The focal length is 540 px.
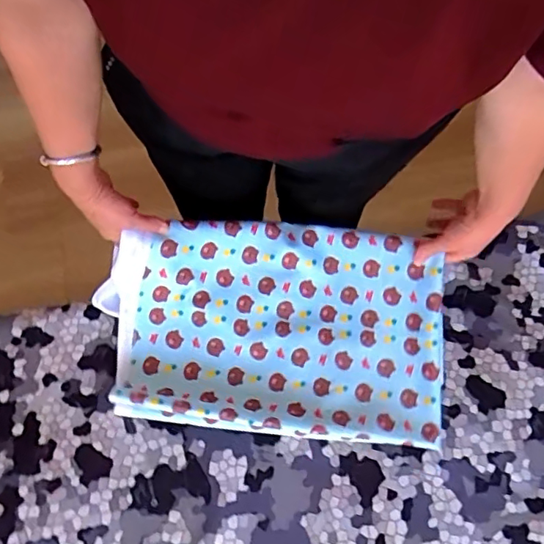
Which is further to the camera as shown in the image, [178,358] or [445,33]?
[178,358]

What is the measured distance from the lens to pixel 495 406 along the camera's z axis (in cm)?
65.9

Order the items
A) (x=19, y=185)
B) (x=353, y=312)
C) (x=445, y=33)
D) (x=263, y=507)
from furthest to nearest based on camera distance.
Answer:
1. (x=19, y=185)
2. (x=353, y=312)
3. (x=263, y=507)
4. (x=445, y=33)

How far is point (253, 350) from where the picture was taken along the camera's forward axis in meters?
0.667

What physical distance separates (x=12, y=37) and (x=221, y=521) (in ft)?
1.692

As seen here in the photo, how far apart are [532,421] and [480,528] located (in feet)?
0.464

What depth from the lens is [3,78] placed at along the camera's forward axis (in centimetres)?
209.3

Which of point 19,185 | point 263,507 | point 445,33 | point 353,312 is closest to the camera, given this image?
point 445,33

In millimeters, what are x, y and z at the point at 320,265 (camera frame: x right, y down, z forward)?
(62, -9, 690)

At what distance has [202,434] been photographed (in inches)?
25.11

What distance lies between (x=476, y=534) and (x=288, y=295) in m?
0.347

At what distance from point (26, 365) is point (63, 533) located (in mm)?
203

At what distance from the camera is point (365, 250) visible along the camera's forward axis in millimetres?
681

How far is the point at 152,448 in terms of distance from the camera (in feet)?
2.073

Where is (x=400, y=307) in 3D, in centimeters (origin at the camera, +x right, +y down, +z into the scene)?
(15.8, 4.4, 66.8)

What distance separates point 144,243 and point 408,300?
1.063 ft

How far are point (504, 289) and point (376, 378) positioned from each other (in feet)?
0.728

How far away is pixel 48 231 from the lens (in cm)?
133.7

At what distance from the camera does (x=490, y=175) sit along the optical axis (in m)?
0.538

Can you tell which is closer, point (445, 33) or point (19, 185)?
point (445, 33)

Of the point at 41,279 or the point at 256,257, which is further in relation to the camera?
the point at 41,279

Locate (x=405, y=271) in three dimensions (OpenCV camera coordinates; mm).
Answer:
(164, 0, 667)

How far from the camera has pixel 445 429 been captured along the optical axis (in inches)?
25.51
